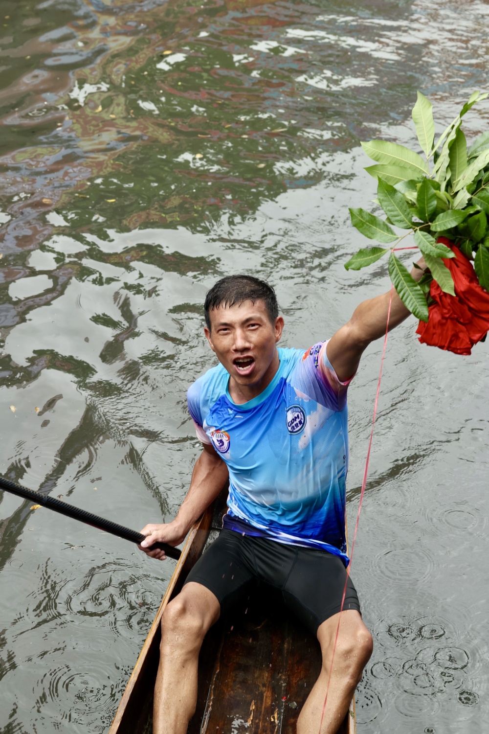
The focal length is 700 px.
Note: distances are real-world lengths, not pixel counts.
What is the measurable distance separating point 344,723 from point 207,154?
822cm

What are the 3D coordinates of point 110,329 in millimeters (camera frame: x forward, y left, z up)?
(7145, 1370, 382)

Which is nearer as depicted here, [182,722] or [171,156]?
[182,722]

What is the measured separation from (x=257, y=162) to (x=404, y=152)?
7.32 m

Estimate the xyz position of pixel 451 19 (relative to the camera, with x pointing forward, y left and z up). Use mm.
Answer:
(14109, -4165, 6993)

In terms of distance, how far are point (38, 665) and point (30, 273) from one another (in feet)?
15.4

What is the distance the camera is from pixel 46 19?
1343 centimetres

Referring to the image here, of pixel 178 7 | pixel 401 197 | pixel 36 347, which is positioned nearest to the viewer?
pixel 401 197

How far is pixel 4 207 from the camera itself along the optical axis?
29.1 feet

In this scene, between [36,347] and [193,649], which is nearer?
[193,649]

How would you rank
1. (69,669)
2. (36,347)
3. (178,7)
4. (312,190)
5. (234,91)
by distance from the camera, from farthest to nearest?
(178,7) > (234,91) > (312,190) > (36,347) > (69,669)

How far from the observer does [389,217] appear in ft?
8.39

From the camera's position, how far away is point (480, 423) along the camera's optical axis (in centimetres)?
603

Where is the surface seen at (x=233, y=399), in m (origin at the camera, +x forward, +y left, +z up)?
(3.74, 0.06, -0.17)

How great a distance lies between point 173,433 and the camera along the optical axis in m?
6.07

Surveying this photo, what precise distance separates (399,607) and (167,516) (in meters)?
1.84

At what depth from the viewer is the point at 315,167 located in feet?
31.1

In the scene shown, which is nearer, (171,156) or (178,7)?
(171,156)

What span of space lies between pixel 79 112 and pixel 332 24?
586cm

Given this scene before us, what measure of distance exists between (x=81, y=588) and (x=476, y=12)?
14.3 metres

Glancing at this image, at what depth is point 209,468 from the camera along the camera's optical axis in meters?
4.27

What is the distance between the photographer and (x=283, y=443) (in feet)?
11.6

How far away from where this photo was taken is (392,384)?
21.1 feet
